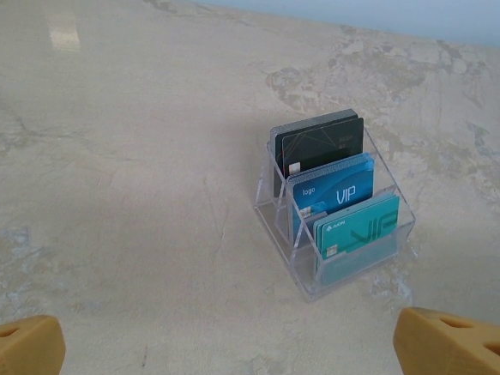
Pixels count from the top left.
Horizontally, the gripper falls on this side of the blue card seen at (333, 189) in the photo: left
In image terms, the vertical direction the teal card seen at (358, 227) must move to reach the black card seen at (320, 142) is up.
The gripper lines up with the black card seen at (320, 142) by moving to the right.
With respect to the teal card seen at (358, 227), the fingertips show up on the left side of the frame.
